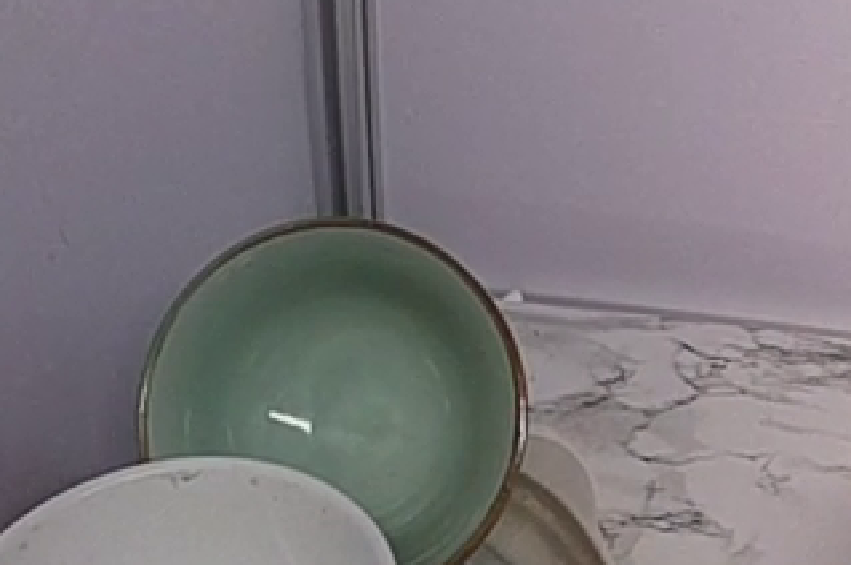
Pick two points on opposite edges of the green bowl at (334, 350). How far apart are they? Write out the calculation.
Real size ≈ 11.6 cm
Edge pixels: (181, 295), (516, 467)
Apparent size = sqrt((516 - 181)^2 + (467 - 295)^2) = 377 px
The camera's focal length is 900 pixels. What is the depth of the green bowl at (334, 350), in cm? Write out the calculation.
Distance = focal length * real size / apparent size = 900 * 11.6 / 377 = 27.7 cm
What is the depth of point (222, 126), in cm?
37.7
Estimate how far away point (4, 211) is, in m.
0.250
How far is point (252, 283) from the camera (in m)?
0.274
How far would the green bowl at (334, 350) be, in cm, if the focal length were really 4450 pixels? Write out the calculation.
Distance = focal length * real size / apparent size = 4450 * 11.6 / 377 = 136.9 cm
